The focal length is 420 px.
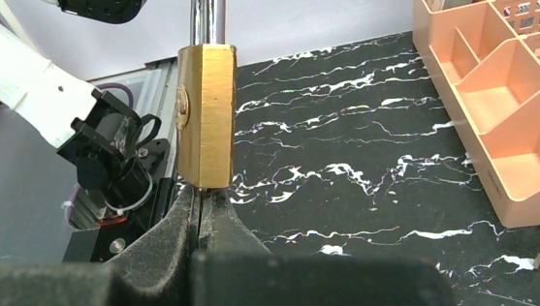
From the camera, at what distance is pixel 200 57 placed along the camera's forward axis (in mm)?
103

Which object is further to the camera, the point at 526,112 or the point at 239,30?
the point at 239,30

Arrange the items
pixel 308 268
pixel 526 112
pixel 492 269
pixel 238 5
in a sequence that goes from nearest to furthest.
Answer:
1. pixel 308 268
2. pixel 492 269
3. pixel 526 112
4. pixel 238 5

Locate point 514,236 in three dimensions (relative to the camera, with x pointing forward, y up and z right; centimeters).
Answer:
(40.3, -7.5, 21.8)

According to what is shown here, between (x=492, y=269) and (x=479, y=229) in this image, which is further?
(x=479, y=229)

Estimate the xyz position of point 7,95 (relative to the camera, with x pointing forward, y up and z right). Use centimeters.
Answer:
(39.0, 5.7, -26.1)

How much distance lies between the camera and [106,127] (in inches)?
16.99

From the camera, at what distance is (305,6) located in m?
0.67

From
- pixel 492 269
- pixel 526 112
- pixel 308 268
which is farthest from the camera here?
pixel 526 112

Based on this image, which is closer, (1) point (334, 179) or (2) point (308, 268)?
(2) point (308, 268)

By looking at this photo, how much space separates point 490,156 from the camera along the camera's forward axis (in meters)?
0.42

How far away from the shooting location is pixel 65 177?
1.962 feet

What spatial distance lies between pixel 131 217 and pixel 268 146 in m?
0.20

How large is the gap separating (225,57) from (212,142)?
22 millimetres

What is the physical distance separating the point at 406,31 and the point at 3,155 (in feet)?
2.30

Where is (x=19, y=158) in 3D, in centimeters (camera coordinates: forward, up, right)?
(65.6, -0.9, -41.6)

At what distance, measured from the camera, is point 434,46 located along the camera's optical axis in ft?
1.80

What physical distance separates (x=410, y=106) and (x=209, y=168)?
474mm

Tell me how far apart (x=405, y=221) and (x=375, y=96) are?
19.5 cm

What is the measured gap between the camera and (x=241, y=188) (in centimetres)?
51.0

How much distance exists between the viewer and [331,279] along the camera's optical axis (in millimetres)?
34

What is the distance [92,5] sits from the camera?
28.2cm

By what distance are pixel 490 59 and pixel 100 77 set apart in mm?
635
